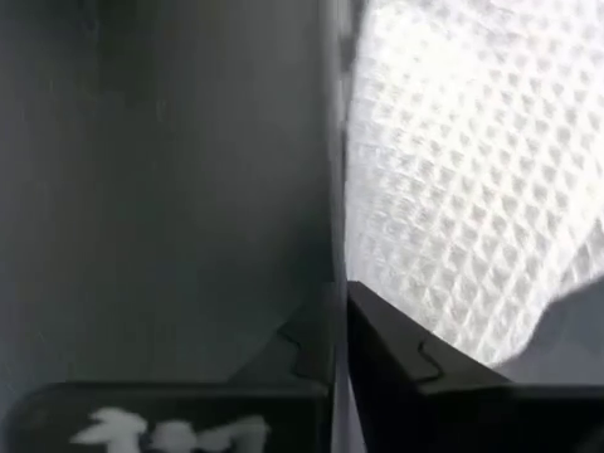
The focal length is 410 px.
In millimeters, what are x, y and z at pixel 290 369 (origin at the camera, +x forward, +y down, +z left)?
(61, 21, 2)

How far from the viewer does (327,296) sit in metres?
0.094

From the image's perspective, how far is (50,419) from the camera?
3.5 centimetres

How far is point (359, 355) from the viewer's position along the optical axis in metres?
0.086

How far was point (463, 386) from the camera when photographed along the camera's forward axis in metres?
0.056

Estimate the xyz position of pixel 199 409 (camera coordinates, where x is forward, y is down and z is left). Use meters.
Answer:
(0.035, 0.016, 0.009)

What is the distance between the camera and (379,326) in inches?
3.04

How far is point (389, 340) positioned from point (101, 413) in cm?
4.9

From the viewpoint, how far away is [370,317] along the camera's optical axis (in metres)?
0.081

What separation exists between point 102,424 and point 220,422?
10mm

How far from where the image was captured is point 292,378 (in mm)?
58

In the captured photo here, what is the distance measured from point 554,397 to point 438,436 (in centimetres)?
2.0

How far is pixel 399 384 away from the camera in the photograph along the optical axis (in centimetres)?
6.3

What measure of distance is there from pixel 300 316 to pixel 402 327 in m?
0.020

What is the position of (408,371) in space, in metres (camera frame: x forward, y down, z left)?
(0.061, 0.022, -0.016)

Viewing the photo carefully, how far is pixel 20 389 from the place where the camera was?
6.46 inches
